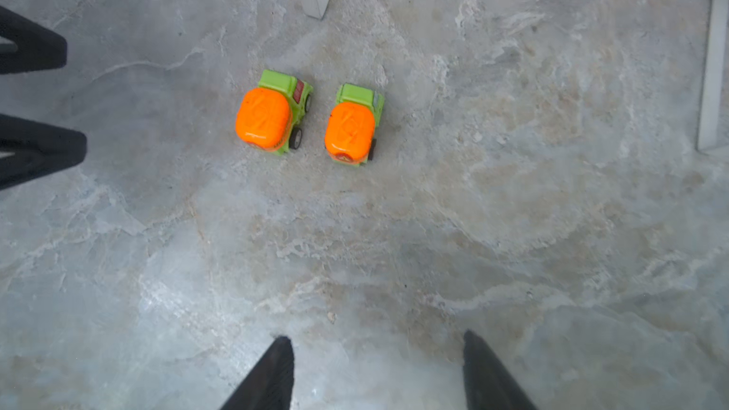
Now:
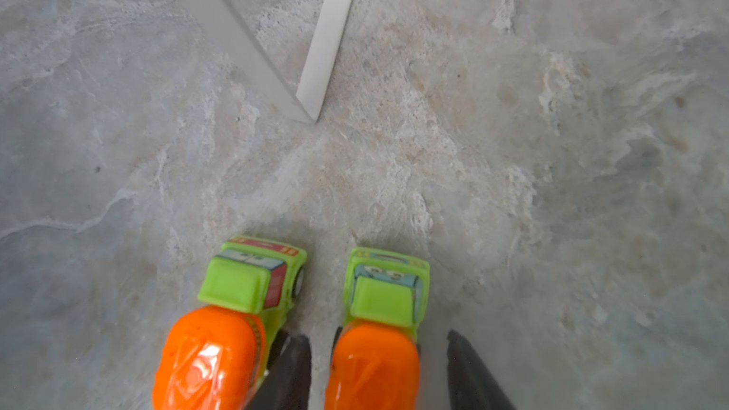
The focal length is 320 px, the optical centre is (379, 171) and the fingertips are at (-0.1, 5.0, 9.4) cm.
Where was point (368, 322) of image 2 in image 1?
[349, 100]
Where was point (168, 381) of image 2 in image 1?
[245, 115]
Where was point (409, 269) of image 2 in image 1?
[372, 91]
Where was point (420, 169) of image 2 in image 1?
[382, 52]
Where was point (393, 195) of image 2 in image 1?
[365, 65]
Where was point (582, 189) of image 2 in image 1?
[474, 70]
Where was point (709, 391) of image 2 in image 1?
[532, 177]
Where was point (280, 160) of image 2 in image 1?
[298, 39]
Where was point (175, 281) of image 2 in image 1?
[230, 102]
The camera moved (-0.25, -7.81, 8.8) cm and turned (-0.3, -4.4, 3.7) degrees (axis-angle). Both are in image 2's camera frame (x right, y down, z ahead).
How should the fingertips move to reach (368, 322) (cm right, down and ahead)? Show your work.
In image 1: (349, 100)
Lens distortion: small, but non-square pixels can throw off triangulation
Estimated depth ≈ 9.4 cm
Right of the camera ≈ -0.3 cm
Down from the camera ≈ 4.2 cm
From the fingertips = (right, down, depth) - fingertips = (-0.3, 4.2, 9.4) - (-0.1, 5.0, 9.4) = (-0.2, -0.8, 0.0) cm
Is that point where the fingertips would close? yes
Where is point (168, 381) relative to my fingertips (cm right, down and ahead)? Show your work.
In image 1: (245, 115)
Lens distortion: small
Without the rotation = (245, 115) rotated by (0.3, 4.4, -3.7) degrees = (270, 123)
Disparity in y = 123 - 381 = -258 px
Pixels from centre = 123 - 171 = -48 px
Depth = (focal length × move down - pixels from centre × move ahead) / disparity = (320 × (-7.81) - (-48) × 8.8) / (-258) = (-2499.2 - (-422.4)) / (-258) = -2076.8 / (-258) = 8.0 cm
Right of the camera ≈ -5.3 cm
Down from the camera ≈ 5.0 cm
From the fingertips = (right, down, depth) - fingertips = (-5.3, 5.0, 8.0) - (-0.1, 5.0, 9.4) = (-5.2, 0.0, -1.4) cm
Is that point where the fingertips would close? no
